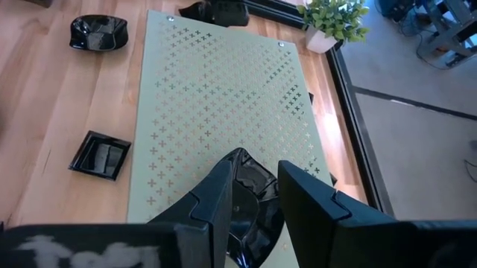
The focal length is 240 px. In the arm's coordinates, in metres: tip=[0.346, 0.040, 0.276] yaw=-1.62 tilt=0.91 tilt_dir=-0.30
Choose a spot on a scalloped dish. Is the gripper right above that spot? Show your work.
Scalloped dish: at (250, 205)
Spot straight below the gripper: (184, 239)
Error right in the image ≈ 0.039 m
Error up in the image ≈ 0.015 m
Image right, in the arm's axes = (cos(yaw), sin(yaw)) = (cos(-1.62), sin(-1.62)) = (-0.049, -0.999)
Image up, in the arm's axes = (-sin(yaw), cos(yaw)) = (0.999, -0.049)
Move = error right · image right + error up · image up = 0.039 · (-0.049, -0.999) + 0.015 · (0.999, -0.049) = (0.013, -0.040) m
New position = tip + move = (0.346, 0.040) + (0.013, -0.040) = (0.359, 0.000) m
Length of the move = √(0.013² + (-0.040)²) = 0.042 m
Lined up (within 0.02 m)? 0.042 ≥ 0.02, so no
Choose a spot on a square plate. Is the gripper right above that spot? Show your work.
Square plate: at (100, 155)
Spot straight below the gripper: (184, 239)
Error right in the image ≈ -0.132 m
Error up in the image ≈ 0.107 m
Image right, in the arm's axes = (cos(yaw), sin(yaw)) = (cos(-1.62), sin(-1.62)) = (-0.049, -0.999)
Image up, in the arm's axes = (-sin(yaw), cos(yaw)) = (0.999, -0.049)
Move = error right · image right + error up · image up = -0.132 · (-0.049, -0.999) + 0.107 · (0.999, -0.049) = (0.113, 0.127) m
New position = tip + move = (0.346, 0.040) + (0.113, 0.127) = (0.459, 0.167) m
Length of the move = √(0.113² + 0.127²) = 0.170 m
Lined up (within 0.02 m)? 0.170 ≥ 0.02, so no
